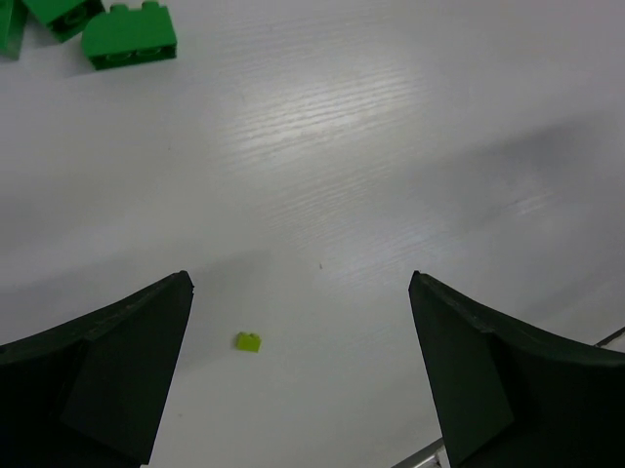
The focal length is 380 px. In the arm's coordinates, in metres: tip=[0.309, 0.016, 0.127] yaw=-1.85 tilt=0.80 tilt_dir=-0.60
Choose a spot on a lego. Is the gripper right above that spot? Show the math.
Lego: pixel (122, 36)
Going straight down, the gripper lands at: (250, 240)
Error right in the image ≈ -0.068 m
Error up in the image ≈ 0.115 m
Image right, in the arm's axes = (cos(yaw), sin(yaw)) = (cos(-1.85), sin(-1.85)) = (-0.276, -0.961)
Image up, in the arm's axes = (-sin(yaw), cos(yaw)) = (0.961, -0.276)
Move = error right × image right + error up × image up = -0.068 × (-0.276, -0.961) + 0.115 × (0.961, -0.276) = (0.129, 0.034) m
Goal = tip + move = (0.309, 0.016) + (0.129, 0.034) = (0.438, 0.050) m
Length of the move = √(0.129² + 0.034²) = 0.133 m
Lined up (within 0.02 m)? 0.133 ≥ 0.02, so no
